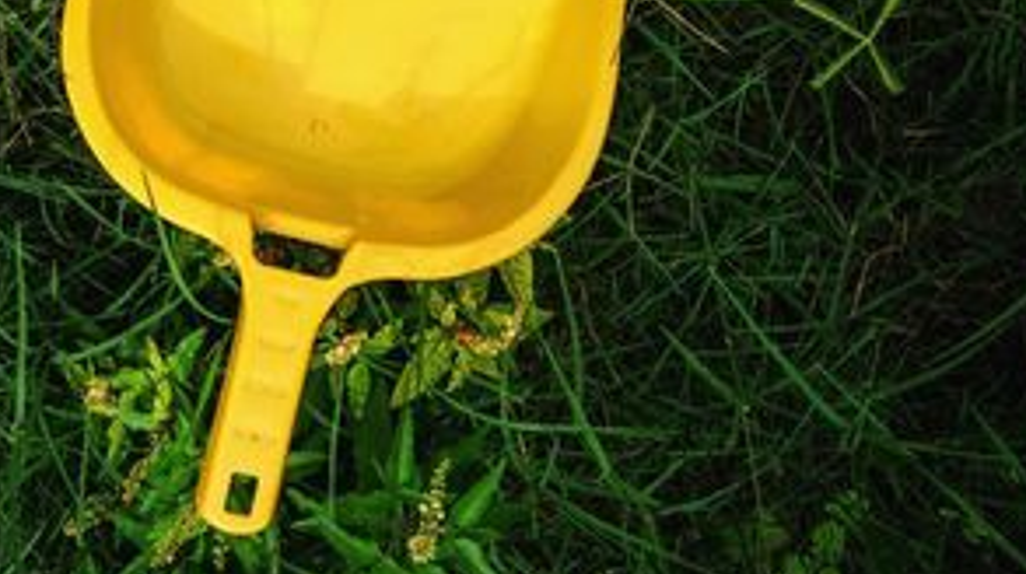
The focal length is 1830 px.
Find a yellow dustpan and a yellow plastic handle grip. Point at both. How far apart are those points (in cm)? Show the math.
Yellow dustpan: at (337, 54), depth ≈ 79.8 cm
Yellow plastic handle grip: at (260, 397), depth ≈ 75.0 cm
Gap in the image plane ≈ 14.6 cm
Depth gap = 79.8 - 75.0 = 4.8 cm
Distance = √(gap in the image plane² + depth gap²) = √(14.6² + 4.8²) = 15.4 cm
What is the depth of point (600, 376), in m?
0.834
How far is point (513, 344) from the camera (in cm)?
81.4
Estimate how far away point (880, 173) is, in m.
0.829
